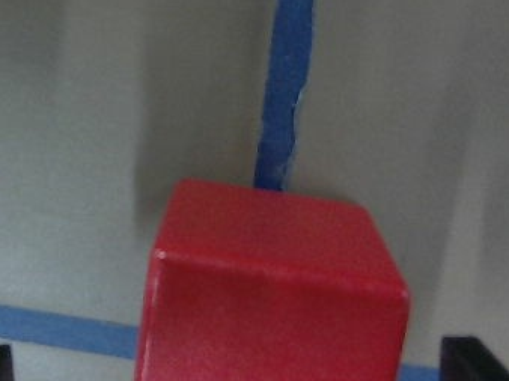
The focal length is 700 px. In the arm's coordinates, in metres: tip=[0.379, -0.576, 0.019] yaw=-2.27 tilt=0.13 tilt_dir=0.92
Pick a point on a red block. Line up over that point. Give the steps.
Red block: at (276, 300)
Where the gripper would land: (221, 356)
Gap right in the picture ≈ 0.012 m
Gap up in the picture ≈ 0.023 m
Picture right, in the arm's axes = (cos(yaw), sin(yaw)) = (cos(-2.27), sin(-2.27)) = (-0.644, -0.765)
Picture up, in the arm's axes = (-sin(yaw), cos(yaw)) = (0.765, -0.644)
Move = gap right × picture right + gap up × picture up = 0.012 × (-0.644, -0.765) + 0.023 × (0.765, -0.644) = (0.010, -0.024) m
Target = tip + move = (0.379, -0.576) + (0.010, -0.024) = (0.389, -0.600) m
Distance to move = √(0.010² + (-0.024)²) = 0.026 m
Lined up already (within 0.02 m)? 0.026 ≥ 0.02, so no
